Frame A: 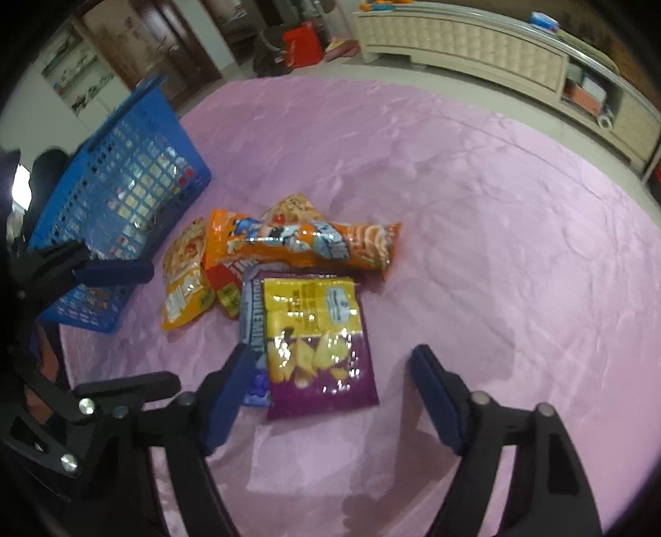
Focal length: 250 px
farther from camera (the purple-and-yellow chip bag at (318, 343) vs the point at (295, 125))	the point at (295, 125)
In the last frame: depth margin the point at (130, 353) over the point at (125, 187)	4.5 cm
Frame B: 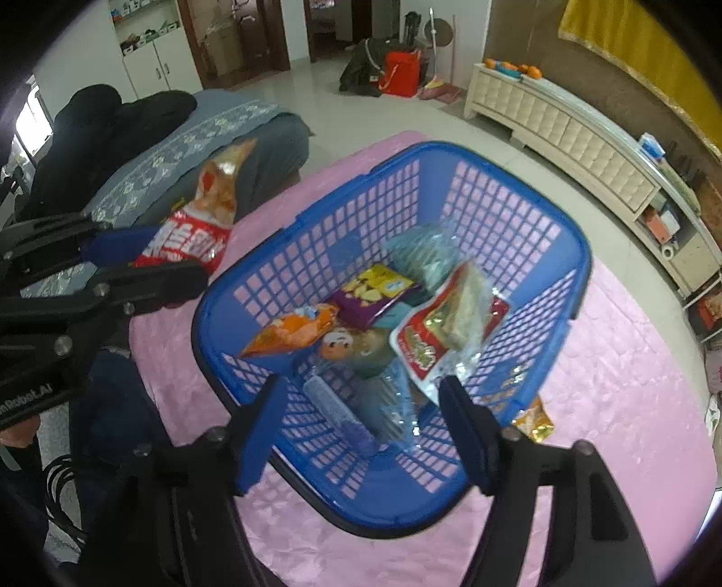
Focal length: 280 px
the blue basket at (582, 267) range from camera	15.5 cm
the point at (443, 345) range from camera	23.1 cm
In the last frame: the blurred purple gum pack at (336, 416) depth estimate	19.7 cm
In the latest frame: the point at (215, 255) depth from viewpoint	10.3 cm
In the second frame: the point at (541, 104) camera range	87.1 cm
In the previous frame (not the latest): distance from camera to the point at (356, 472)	11.3 cm
